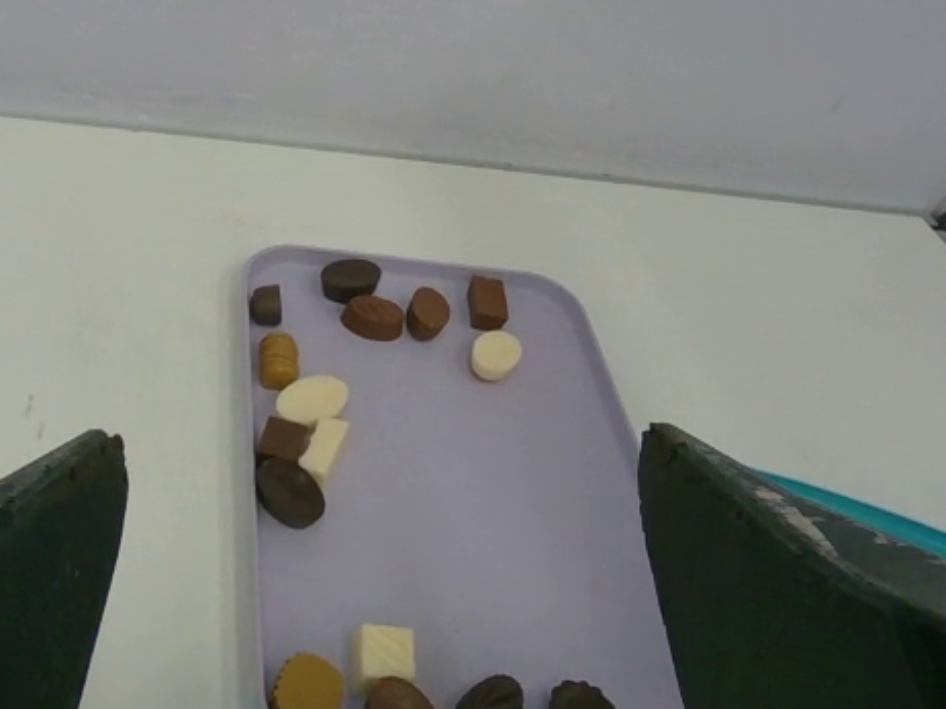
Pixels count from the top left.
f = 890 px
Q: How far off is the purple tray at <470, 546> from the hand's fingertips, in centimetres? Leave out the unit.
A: 29.8
